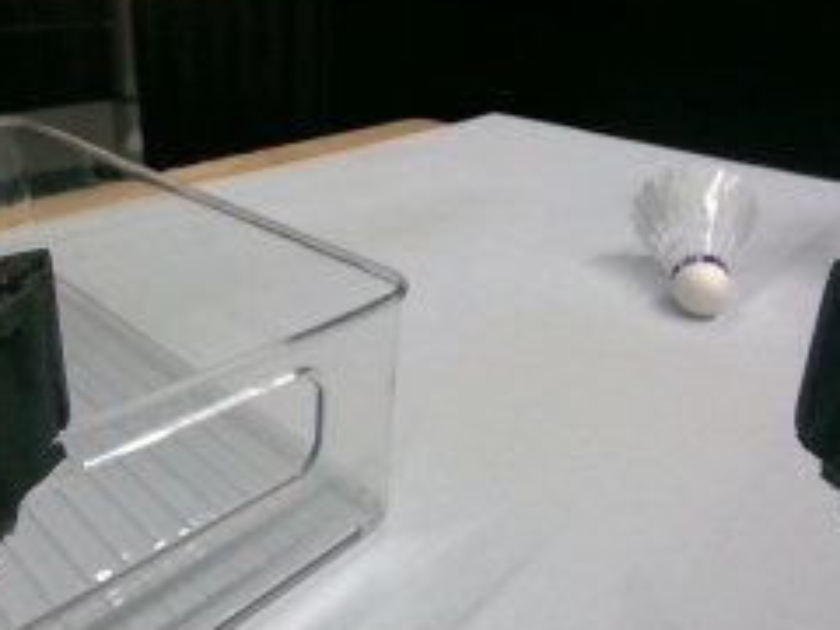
Q1. Give me the range from the camera to the shuttlecock. In centimetres, please. Tell me briefly.
A1. It's 38.6 centimeters away.

Q2. How much jaw opening does the shuttlecock require (centimetres)? Tell me briefly.
A2. Something like 5.6 centimeters.

